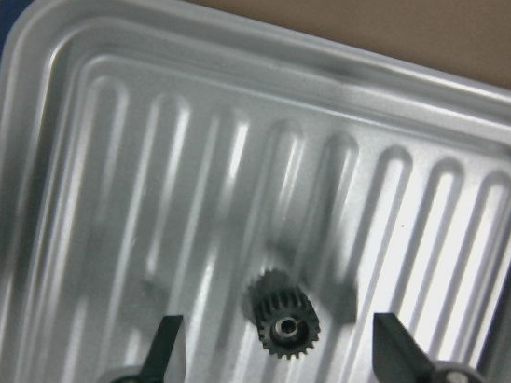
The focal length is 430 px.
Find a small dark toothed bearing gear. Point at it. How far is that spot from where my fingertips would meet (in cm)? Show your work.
Where the fingertips would meet: at (277, 334), depth ≈ 16.0 cm
Small dark toothed bearing gear: at (285, 317), depth ≈ 14.8 cm
Forward = object depth - fingertip depth = 14.8 - 16.0 = -1.2 cm
Right of the fingertips ≈ 0.2 cm
Down from the fingertips ≈ -1.0 cm
Distance = sqrt(forward^2 + right^2 + down^2) = sqrt((-1.2)^2 + 0.2^2 + (-1.0)^2) = 1.6 cm
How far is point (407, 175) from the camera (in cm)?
15.3
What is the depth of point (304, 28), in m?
0.144
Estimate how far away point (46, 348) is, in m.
0.150
